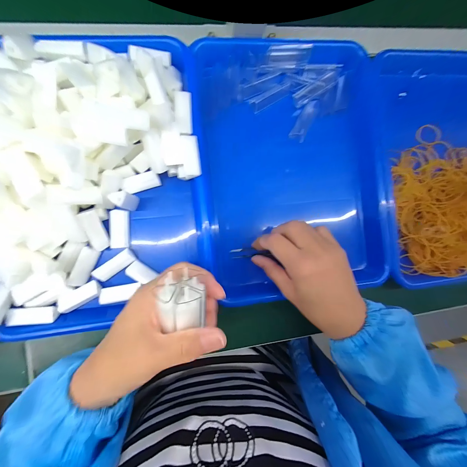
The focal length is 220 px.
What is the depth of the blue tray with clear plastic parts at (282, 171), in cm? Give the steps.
Edge pixels: (256, 39), (277, 300)
Physical span ≈ 37.2 cm
Span in the image = √((277 − 256)² + (300 − 39)²) = 262 px
Distance = focal length × physical span ÷ span in the image = 220 × 37.2 ÷ 262 = 31.2 cm
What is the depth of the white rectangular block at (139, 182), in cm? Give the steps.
Edge pixels: (122, 188), (159, 177)
Physical span ≈ 4.8 cm
Span in the image = √((159 − 122)² + (188 − 177)²) = 39 px
Distance = focal length × physical span ÷ span in the image = 220 × 4.8 ÷ 39 = 27.1 cm
